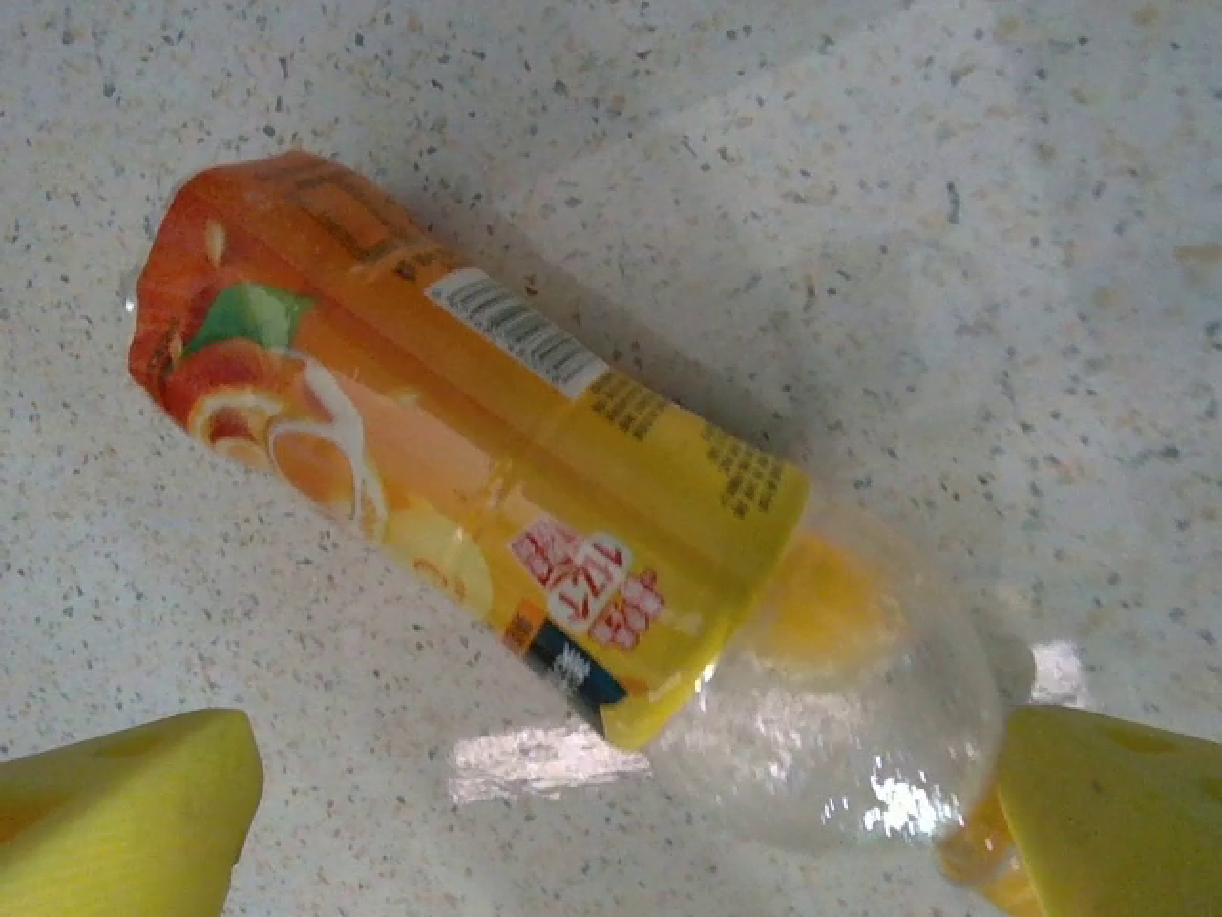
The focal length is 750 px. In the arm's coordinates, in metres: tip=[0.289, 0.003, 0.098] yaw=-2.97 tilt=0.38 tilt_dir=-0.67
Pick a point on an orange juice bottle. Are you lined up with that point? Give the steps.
Orange juice bottle: at (739, 629)
Spot straight below the gripper: (667, 656)
Offset right in the picture ≈ 0.011 m
Offset up in the picture ≈ 0.004 m
Picture right, in the arm's axes = (cos(yaw), sin(yaw)) = (cos(-2.97), sin(-2.97)) = (-0.985, -0.171)
Picture up, in the arm's axes = (-sin(yaw), cos(yaw)) = (0.171, -0.985)
Move = offset right × picture right + offset up × picture up = 0.011 × (-0.985, -0.171) + 0.004 × (0.171, -0.985) = (-0.010, -0.006) m
Target = tip + move = (0.289, 0.003) + (-0.010, -0.006) = (0.279, -0.003) m
Length of the move = √((-0.010)² + (-0.006)²) = 0.012 m
Lined up (within 0.02 m)? 0.012 < 0.02, so yes
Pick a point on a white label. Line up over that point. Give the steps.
White label: at (468, 295)
Spot straight below the gripper: (667, 656)
Offset right in the picture ≈ -0.041 m
Offset up in the picture ≈ 0.057 m
Picture right, in the arm's axes = (cos(yaw), sin(yaw)) = (cos(-2.97), sin(-2.97)) = (-0.985, -0.171)
Picture up, in the arm's axes = (-sin(yaw), cos(yaw)) = (0.171, -0.985)
Move = offset right × picture right + offset up × picture up = -0.041 × (-0.985, -0.171) + 0.057 × (0.171, -0.985) = (0.050, -0.049) m
Target = tip + move = (0.289, 0.003) + (0.050, -0.049) = (0.339, -0.046) m
Length of the move = √(0.050² + (-0.049)²) = 0.070 m
Lined up before the move (within 0.02 m)? 0.070 ≥ 0.02, so no
